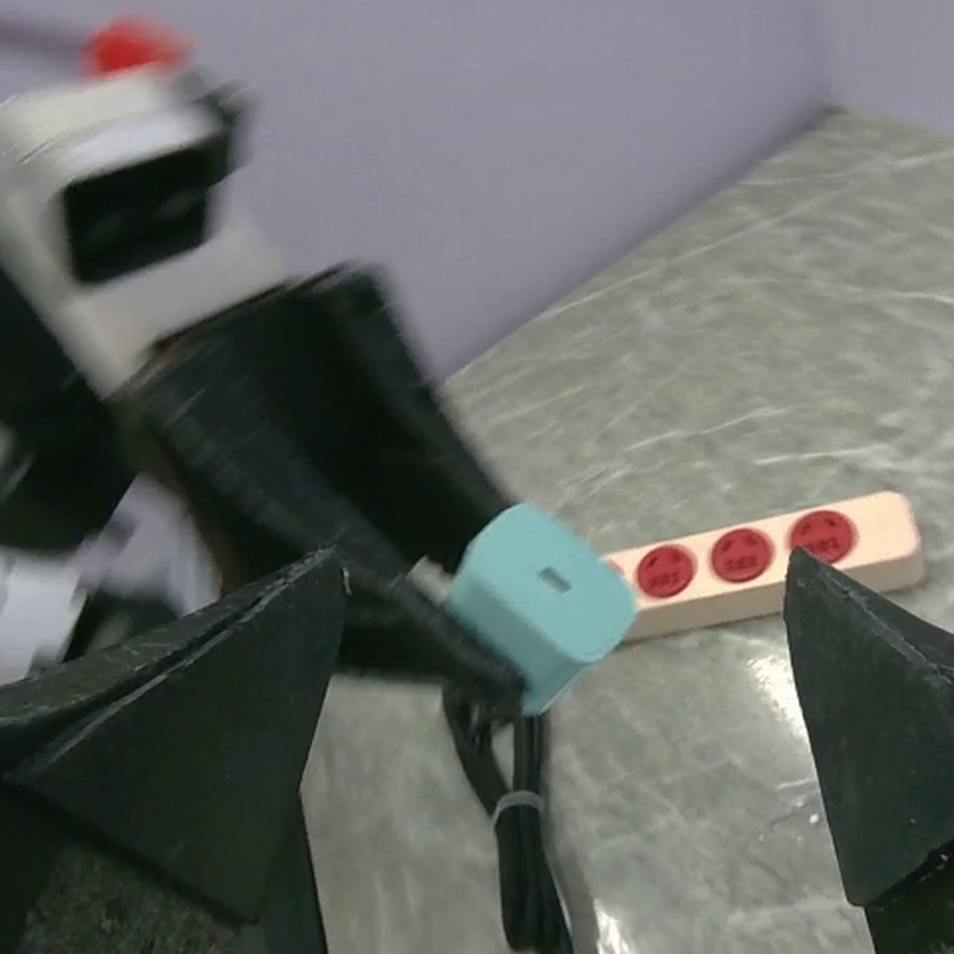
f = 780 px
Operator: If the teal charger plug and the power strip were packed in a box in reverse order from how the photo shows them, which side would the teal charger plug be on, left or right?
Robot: right
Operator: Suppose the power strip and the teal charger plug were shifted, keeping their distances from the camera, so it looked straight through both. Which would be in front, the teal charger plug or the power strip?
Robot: the teal charger plug
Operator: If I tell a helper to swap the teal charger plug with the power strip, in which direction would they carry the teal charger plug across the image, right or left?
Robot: right
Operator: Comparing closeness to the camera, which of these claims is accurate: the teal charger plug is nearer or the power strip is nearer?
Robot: the teal charger plug is nearer
